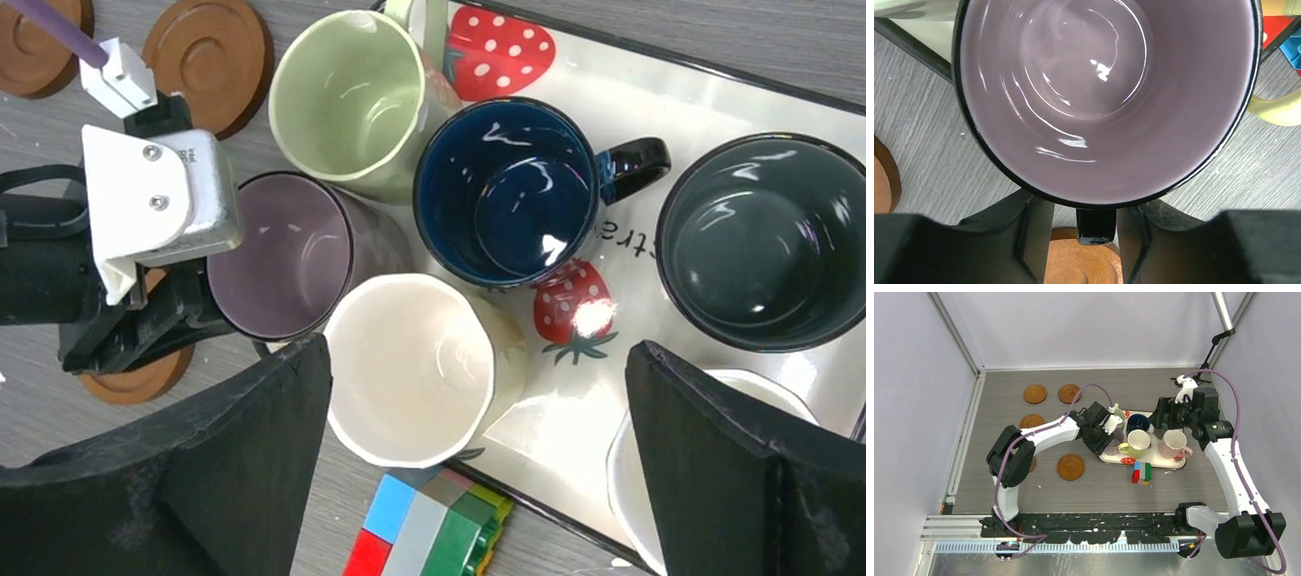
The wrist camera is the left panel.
Prompt: I need the approach-axis distance from the fingertips to the pale yellow mug @ (407, 369). Answer in m.
Response: 0.073 m along the approach axis.

Prompt: Find the depth of the strawberry-print tray @ (751, 94). Answer in m.
Response: Looks like 0.320 m.

Prompt: Which way should the end effector shift to line up with the pale yellow mug @ (407, 369), left or right?
Response: For the pale yellow mug @ (407, 369), it's left.

Prompt: The gripper needs to line up with the strawberry-print tray @ (751, 94); what side-to-side move does that take? Answer in m.
Response: Approximately 0.146 m right.

